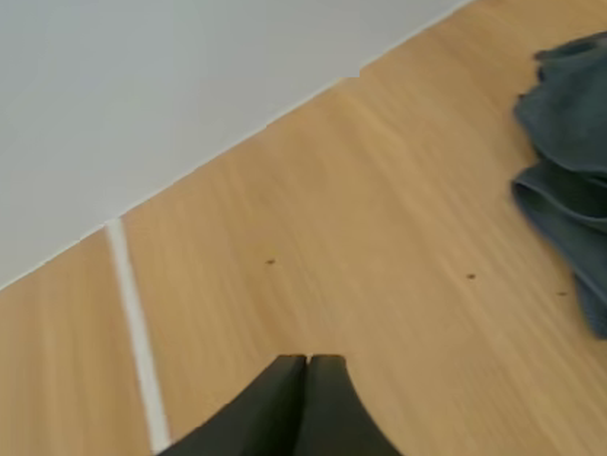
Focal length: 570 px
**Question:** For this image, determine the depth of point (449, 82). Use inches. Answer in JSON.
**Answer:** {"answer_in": 15.2}

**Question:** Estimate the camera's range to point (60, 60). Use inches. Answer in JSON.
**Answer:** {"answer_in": 13.9}

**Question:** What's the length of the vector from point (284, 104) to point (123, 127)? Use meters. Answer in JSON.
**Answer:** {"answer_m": 0.116}

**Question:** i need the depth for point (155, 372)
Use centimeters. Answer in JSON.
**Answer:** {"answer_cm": 37.2}

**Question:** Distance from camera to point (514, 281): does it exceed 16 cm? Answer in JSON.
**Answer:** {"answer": true}

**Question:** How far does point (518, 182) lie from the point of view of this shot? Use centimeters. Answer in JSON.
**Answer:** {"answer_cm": 30.5}

